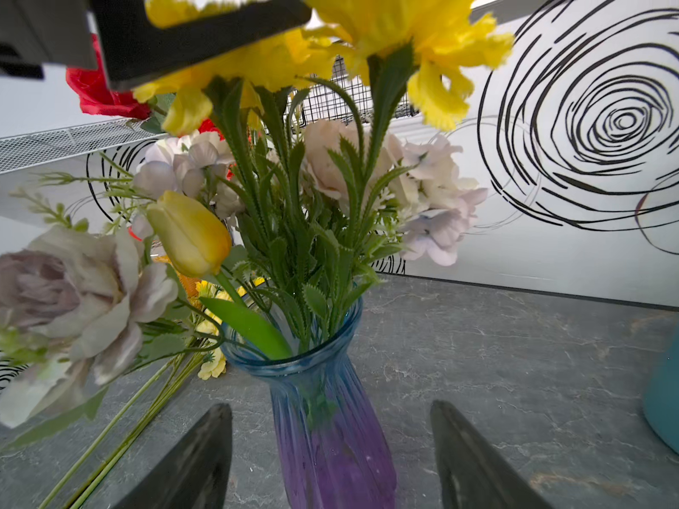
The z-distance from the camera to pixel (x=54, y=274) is 103 millimetres.
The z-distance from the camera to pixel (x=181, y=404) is 428 millimetres.
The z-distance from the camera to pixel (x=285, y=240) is 161 millimetres.
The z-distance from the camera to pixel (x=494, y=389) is 360 millimetres.
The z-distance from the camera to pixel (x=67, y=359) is 97 millimetres.
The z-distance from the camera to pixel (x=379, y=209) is 164 millimetres.
